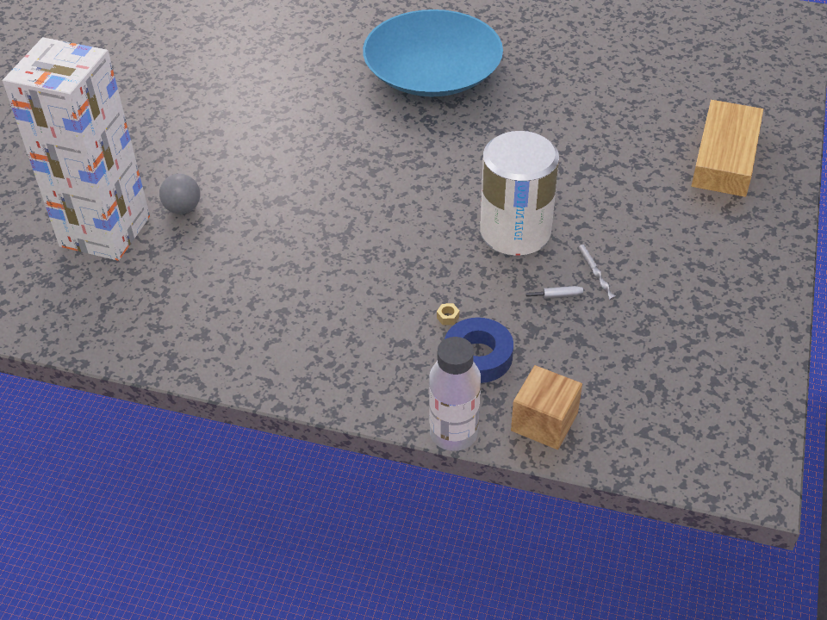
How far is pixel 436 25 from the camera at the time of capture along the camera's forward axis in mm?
1413

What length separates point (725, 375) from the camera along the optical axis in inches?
41.70

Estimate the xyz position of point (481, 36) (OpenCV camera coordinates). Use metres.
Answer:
(0.083, -0.335, 1.391)

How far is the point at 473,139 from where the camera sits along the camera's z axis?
1.29 m

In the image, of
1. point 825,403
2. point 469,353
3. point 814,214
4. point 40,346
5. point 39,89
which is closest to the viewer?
point 469,353

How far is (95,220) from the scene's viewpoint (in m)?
1.13

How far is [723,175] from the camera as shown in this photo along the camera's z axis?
1.21 meters

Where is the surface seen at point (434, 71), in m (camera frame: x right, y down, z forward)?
(0.026, -0.288, 1.376)

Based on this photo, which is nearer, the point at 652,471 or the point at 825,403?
the point at 652,471

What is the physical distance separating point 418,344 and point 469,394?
5.89 inches

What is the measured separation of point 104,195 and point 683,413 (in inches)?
23.26

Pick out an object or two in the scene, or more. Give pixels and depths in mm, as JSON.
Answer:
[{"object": "plug", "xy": [558, 292], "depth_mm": 1121}]

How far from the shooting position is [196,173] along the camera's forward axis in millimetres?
1263

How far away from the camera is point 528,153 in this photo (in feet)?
3.63

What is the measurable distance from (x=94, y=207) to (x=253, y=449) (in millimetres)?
896

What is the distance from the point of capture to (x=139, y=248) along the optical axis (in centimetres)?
118.4

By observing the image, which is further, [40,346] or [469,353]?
[40,346]

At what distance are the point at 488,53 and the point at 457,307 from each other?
15.77 inches
